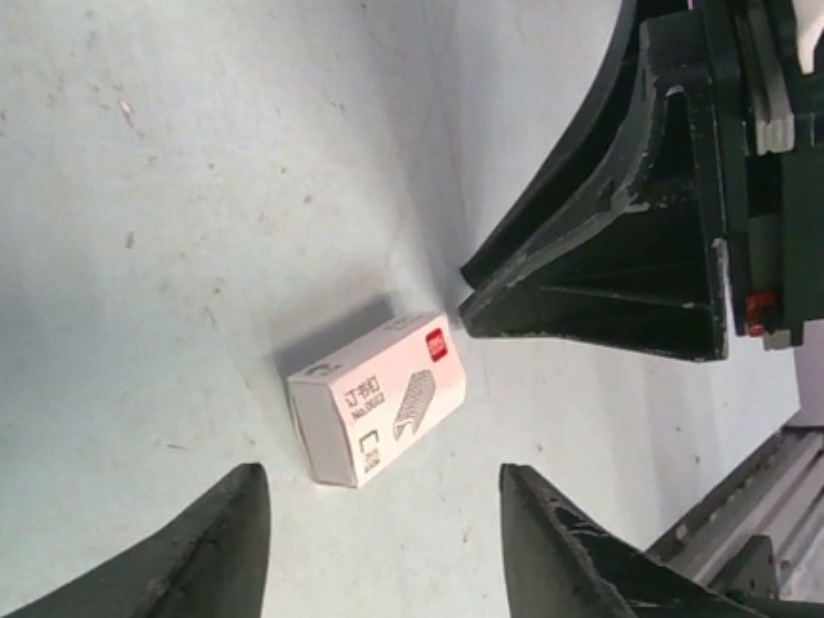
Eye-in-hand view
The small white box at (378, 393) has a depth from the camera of 0.21 m.
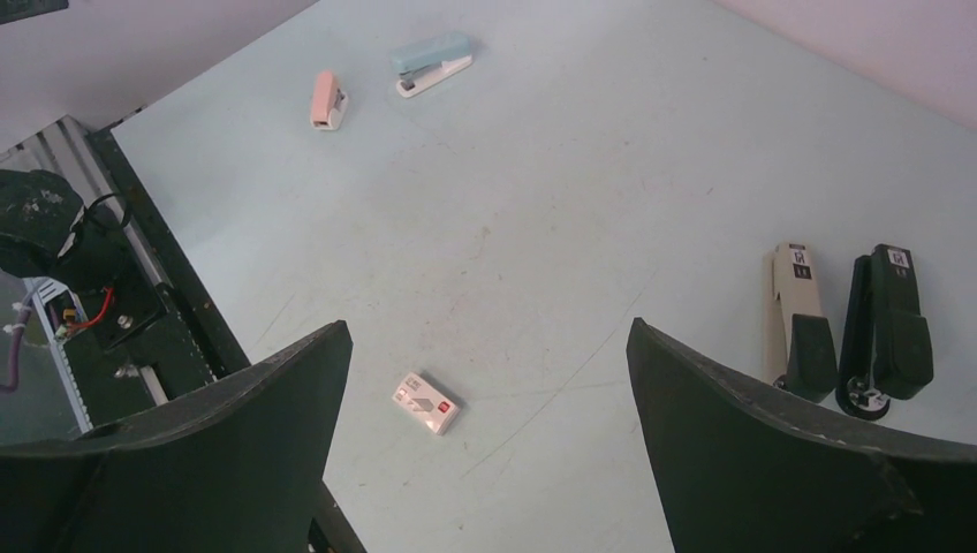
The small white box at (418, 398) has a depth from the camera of 0.43 m.
